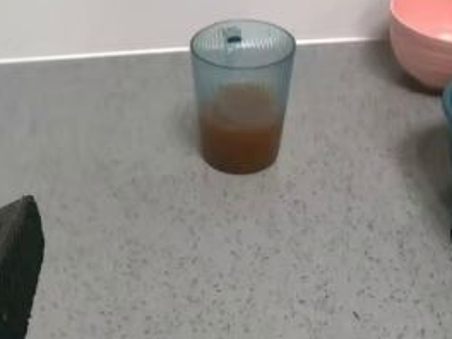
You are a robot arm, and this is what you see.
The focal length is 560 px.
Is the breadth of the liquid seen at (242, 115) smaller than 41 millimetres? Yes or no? No.
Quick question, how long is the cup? 131 millimetres.
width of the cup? 72 millimetres.
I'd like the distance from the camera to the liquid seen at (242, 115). 442 millimetres.
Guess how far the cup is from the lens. 481 millimetres.
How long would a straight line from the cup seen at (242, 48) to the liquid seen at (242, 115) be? 77 millimetres.
